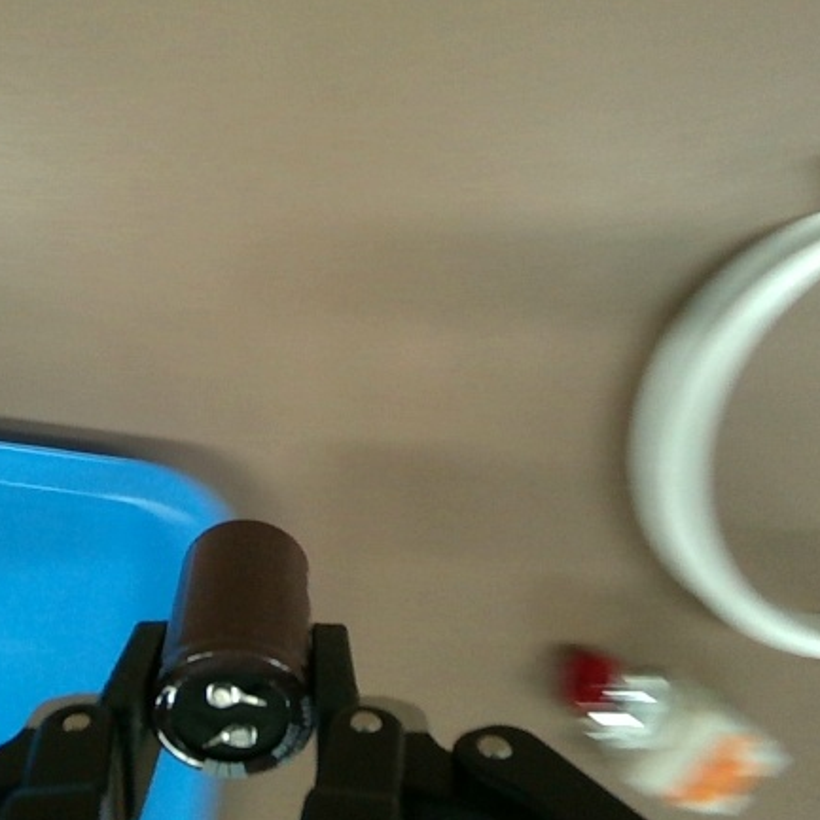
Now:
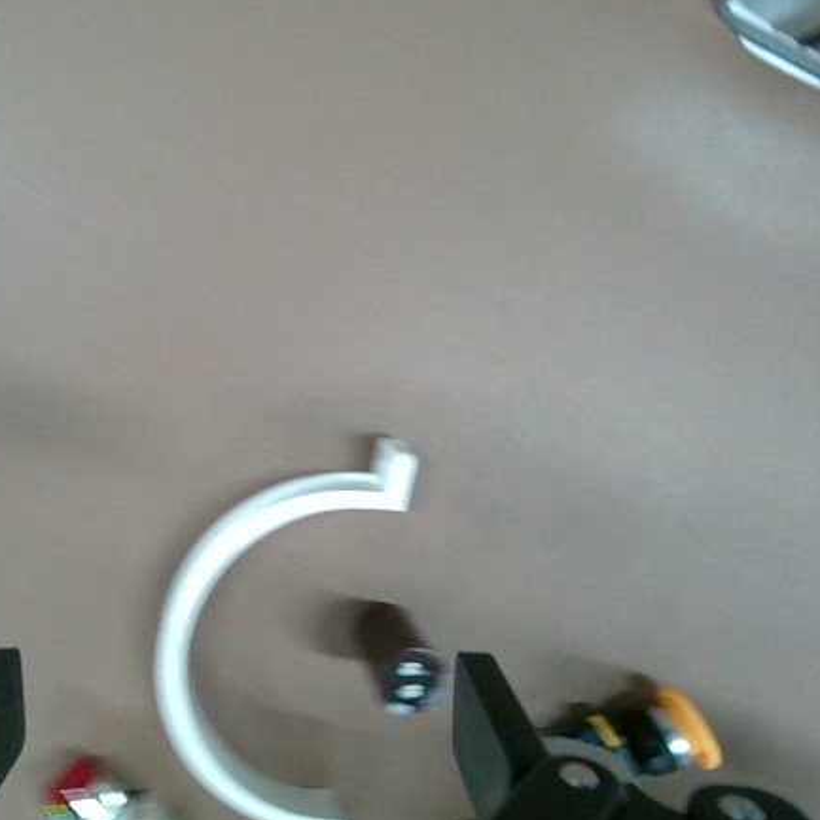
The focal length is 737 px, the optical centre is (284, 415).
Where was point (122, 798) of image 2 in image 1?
[652, 678]
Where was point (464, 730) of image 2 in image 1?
on the gripper
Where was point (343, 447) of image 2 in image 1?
[806, 184]
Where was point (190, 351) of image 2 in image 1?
[585, 124]
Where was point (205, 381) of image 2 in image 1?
[613, 156]
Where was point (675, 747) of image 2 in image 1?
out of view
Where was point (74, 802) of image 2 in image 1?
[606, 698]
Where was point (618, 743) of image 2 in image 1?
out of view
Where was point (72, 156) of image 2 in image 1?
out of view
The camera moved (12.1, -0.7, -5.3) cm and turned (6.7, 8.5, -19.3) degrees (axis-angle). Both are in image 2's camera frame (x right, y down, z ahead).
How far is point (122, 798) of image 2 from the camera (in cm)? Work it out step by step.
Match in image 1: (652, 678)
Lens distortion: small
Corrected for the turn = (652, 678) rotated by (-6.7, -8.5, 19.3) degrees = (423, 853)
Parallax in x = 423 - 122 = 301 px
Pixels from centre = 423 - 284 = 139 px
Depth = (focal length * move right - pixels from centre * move ahead) / parallax = (737 * 12.1 - 139 * (-5.3)) / 301 = (8917.7 - (-736.7)) / 301 = 9654.4 / 301 = 32.1 cm
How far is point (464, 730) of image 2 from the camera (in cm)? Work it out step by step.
Match in image 1: it moves with the camera, so can't triangulate
Depth by eye ≈ 14.1 cm
